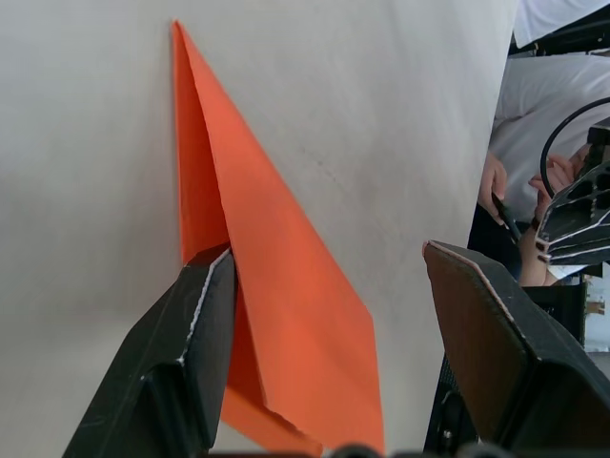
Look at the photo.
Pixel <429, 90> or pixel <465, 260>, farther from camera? pixel <429, 90>
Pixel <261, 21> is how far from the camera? 12.3 centimeters
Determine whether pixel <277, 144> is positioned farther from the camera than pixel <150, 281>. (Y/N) Y
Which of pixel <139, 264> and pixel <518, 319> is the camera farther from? pixel <139, 264>
